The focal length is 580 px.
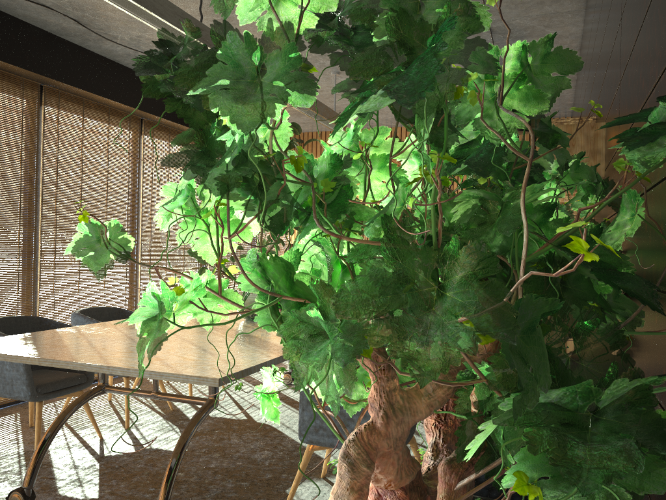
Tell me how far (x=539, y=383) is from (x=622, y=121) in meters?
0.31

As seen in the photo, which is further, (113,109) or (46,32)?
(113,109)

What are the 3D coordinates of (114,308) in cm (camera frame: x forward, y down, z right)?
(549, 56, -208)

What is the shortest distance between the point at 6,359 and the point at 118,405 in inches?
104

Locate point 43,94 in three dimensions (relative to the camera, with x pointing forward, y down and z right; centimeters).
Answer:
(564, -152, -283)

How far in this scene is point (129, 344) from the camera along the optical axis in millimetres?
3418

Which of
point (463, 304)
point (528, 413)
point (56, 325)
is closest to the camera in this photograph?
point (463, 304)

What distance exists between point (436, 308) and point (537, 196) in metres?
0.32

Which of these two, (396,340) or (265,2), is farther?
(265,2)

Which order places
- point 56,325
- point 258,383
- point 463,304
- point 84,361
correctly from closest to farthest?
point 463,304 → point 84,361 → point 56,325 → point 258,383

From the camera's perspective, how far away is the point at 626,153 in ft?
1.87

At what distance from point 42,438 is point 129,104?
13.6 feet

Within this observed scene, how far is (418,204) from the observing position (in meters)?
0.46

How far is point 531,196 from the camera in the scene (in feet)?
2.01

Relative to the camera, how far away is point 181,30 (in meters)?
3.67

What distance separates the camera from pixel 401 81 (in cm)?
45

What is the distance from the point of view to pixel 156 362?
2.89 m

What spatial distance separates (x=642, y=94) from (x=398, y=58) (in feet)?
4.02

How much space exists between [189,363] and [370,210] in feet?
7.76

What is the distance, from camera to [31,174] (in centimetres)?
553

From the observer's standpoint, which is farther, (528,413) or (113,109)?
(113,109)

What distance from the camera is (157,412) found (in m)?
5.27

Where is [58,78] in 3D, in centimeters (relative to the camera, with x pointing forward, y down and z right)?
(550, -163, -262)
